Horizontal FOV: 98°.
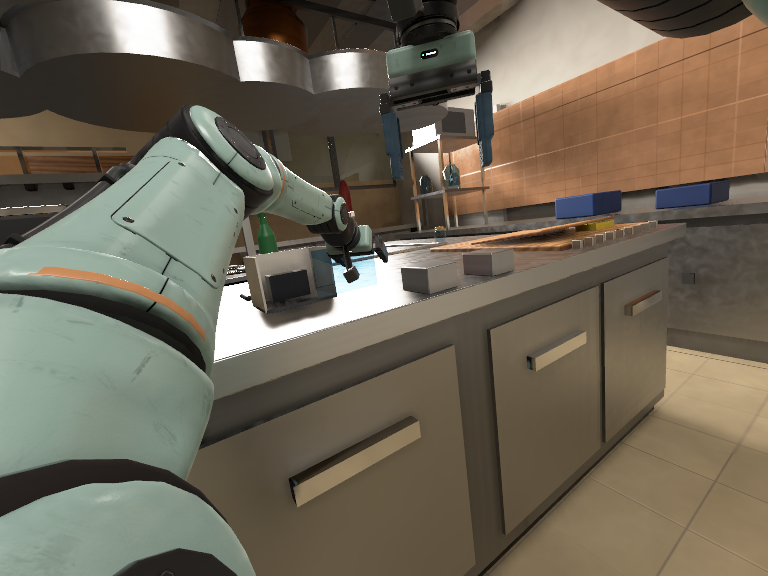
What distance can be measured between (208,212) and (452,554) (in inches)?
40.37

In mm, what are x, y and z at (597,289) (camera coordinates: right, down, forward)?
(746, 5, 1158)

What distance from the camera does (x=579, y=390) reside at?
3.768ft

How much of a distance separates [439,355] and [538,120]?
360.3 cm

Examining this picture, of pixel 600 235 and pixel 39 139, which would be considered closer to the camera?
pixel 600 235

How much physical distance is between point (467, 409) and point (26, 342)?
2.951ft

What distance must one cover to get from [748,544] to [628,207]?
280.0 centimetres

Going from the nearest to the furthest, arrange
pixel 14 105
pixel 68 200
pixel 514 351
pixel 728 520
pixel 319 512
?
pixel 319 512 < pixel 514 351 < pixel 728 520 < pixel 14 105 < pixel 68 200

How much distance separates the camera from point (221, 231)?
0.201 m

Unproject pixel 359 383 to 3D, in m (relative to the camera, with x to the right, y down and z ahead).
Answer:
(-0.049, 0.191, 0.663)

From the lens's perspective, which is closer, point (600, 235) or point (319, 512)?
point (319, 512)

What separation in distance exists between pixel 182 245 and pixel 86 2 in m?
1.586

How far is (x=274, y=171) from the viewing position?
14.44 inches

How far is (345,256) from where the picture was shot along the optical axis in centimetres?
64.7

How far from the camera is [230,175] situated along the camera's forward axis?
0.257m

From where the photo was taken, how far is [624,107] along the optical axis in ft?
9.275

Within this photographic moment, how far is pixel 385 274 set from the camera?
1.124 meters

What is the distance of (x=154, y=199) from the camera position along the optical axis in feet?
0.548

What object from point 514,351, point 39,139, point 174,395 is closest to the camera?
point 174,395

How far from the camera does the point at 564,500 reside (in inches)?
48.48

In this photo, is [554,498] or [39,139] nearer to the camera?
[554,498]

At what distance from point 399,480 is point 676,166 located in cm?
327.5

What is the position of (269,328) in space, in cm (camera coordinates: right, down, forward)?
(-21.6, 7.6, 62.6)
